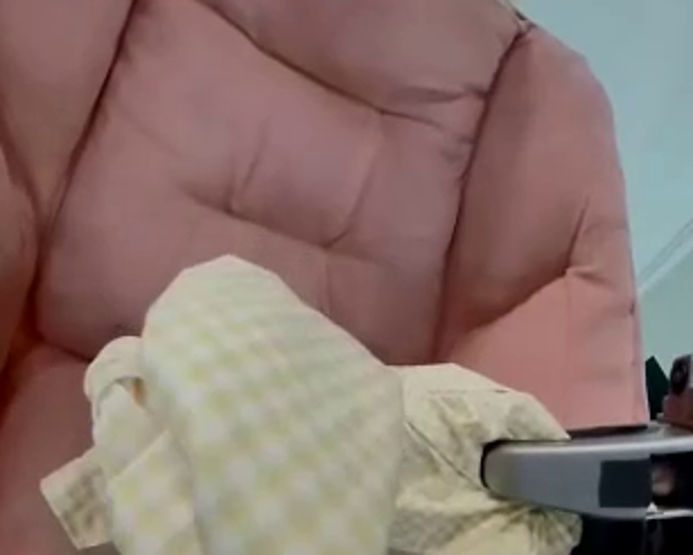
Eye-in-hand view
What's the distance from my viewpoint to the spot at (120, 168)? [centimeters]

Approximately 20.8 centimeters

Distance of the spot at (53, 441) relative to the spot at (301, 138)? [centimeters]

Approximately 30.3 centimeters

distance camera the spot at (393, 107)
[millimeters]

Approximately 343 millimeters

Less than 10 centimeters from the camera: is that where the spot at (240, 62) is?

No

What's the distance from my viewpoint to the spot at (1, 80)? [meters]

Approximately 0.121 meters

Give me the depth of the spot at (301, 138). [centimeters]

Approximately 29.8 centimeters

